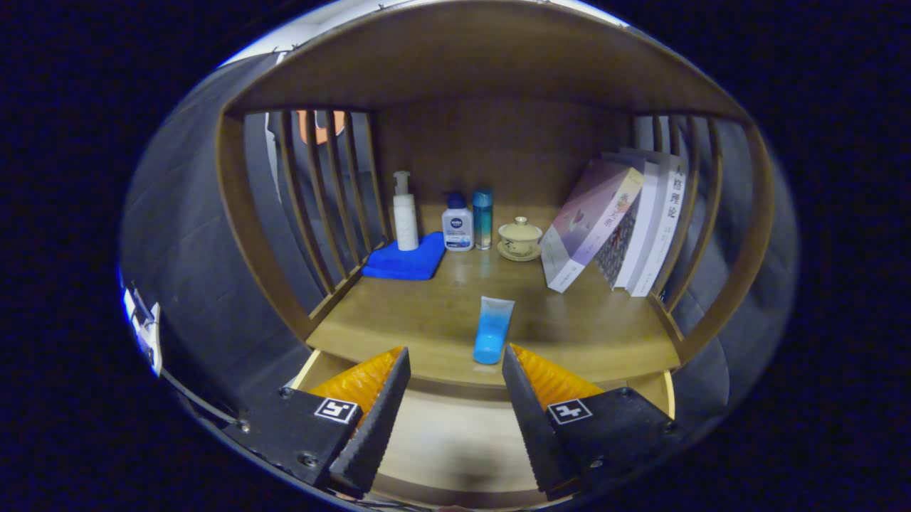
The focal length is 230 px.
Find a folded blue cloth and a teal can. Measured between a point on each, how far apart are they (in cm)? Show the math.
Folded blue cloth: pixel (406, 262), depth ~ 39.3 cm
Teal can: pixel (484, 217), depth ~ 43.1 cm
Difference in the image plane ~ 17.1 cm
Depth difference = 43.1 - 39.3 = 3.8 cm
Distance = sqrt(difference in the image plane**2 + depth difference**2) = sqrt(17.1**2 + 3.8**2) = 17.5 cm
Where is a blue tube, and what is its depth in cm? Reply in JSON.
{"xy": [492, 331], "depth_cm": 23.7}
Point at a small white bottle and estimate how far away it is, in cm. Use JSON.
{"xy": [457, 223], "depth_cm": 42.9}
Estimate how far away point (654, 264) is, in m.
0.26
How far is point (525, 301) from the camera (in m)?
0.32
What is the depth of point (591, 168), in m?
0.34
